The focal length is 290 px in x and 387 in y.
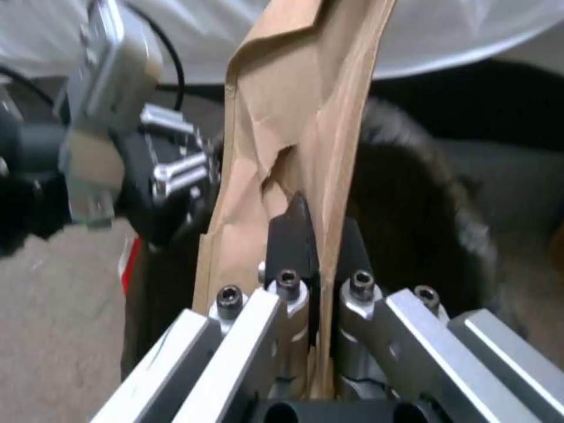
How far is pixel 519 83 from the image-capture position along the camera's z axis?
0.521 metres

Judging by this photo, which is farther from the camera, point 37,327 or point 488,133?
point 37,327

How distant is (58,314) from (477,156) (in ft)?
3.467

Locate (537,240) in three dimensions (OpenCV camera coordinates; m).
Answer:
(0.614, 0.055, 0.694)

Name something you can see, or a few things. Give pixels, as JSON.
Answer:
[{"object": "brown paper bag", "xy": [282, 118]}]

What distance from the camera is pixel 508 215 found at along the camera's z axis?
69.9 centimetres

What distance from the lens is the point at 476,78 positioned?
0.533m

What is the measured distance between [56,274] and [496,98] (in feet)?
3.696

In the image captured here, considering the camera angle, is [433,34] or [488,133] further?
[488,133]

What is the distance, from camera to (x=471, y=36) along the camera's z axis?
0.429m

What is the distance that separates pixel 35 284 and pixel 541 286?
1.284 metres

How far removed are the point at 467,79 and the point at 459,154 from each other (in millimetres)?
139

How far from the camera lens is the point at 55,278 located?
79.8 centimetres

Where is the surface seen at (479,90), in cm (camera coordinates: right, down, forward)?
(37.4, -17.2, 54.7)

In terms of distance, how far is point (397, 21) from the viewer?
1.500 feet

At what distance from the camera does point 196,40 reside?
0.680 m

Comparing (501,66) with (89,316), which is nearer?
(501,66)

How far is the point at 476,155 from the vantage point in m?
0.627
